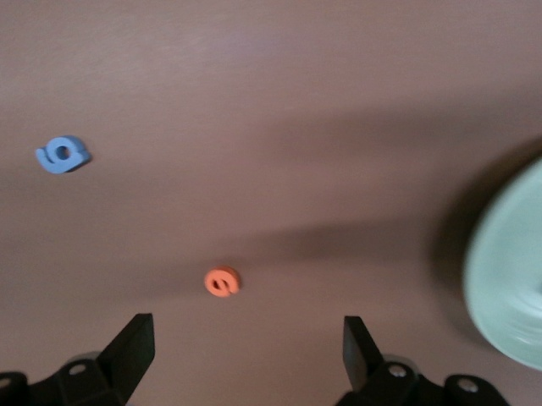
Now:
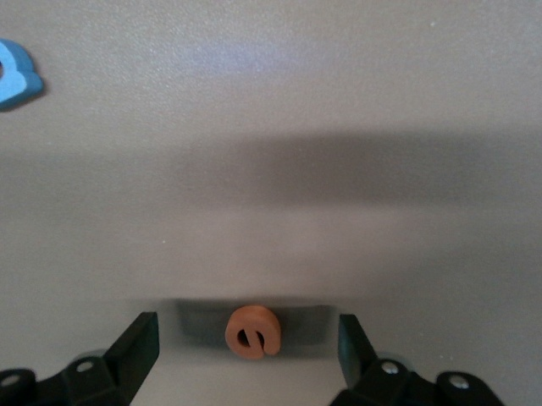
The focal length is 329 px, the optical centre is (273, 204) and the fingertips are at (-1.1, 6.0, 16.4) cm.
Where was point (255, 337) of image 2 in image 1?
[223, 283]
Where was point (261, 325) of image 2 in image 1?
[226, 277]
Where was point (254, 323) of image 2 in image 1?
[222, 276]
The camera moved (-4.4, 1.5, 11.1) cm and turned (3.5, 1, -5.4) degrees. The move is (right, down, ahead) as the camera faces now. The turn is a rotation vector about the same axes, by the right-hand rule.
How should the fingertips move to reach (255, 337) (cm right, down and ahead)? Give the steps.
In image 1: (223, 283)
Lens distortion: small
With the camera's turn undone = (223, 283) rotated by (-3.5, -1, 5.4) degrees = (208, 299)
Parallax in x = 208 - 255 = -47 px
Pixels from centre = 208 - 273 = -65 px
Depth = (focal length * move right - pixels from centre * move ahead) / parallax = (329 * (-4.4) - (-65) * 11.1) / (-47) = (-1447.6 - (-721.5)) / (-47) = -726.1 / (-47) = 15.4 cm
Right of the camera = (x - centre x) * depth / focal length = (255 - 273) * 15.4 / 329 = -0.8 cm
Down from the camera = (y - centre y) * depth / focal length = (337 - 204) * 15.4 / 329 = 6.2 cm
From the fingertips = (right, down, depth) - fingertips = (-0.8, 6.2, 15.4) - (-1.1, 6.0, 16.4) = (0.3, 0.2, -1.0) cm
Between the fingers? yes
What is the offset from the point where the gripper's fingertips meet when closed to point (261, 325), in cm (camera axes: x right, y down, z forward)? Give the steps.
In image 1: (226, 277)
Lens distortion: small
With the camera's turn undone = (226, 277) rotated by (-3.5, -1, 5.4) degrees = (212, 293)
Parallax in x = 212 - 261 = -49 px
Pixels from centre = 212 - 273 = -61 px
Depth = (focal length * move right - pixels from centre * move ahead) / parallax = (329 * (-4.4) - (-61) * 11.1) / (-49) = (-1447.6 - (-677.1)) / (-49) = -770.5 / (-49) = 15.7 cm
Right of the camera = (x - centre x) * depth / focal length = (261 - 273) * 15.7 / 329 = -0.6 cm
Down from the camera = (y - centre y) * depth / focal length = (325 - 204) * 15.7 / 329 = 5.8 cm
From the fingertips = (right, down, depth) - fingertips = (-0.6, 5.8, 15.7) - (-1.1, 6.0, 16.4) = (0.5, -0.2, -0.7) cm
Between the fingers? yes
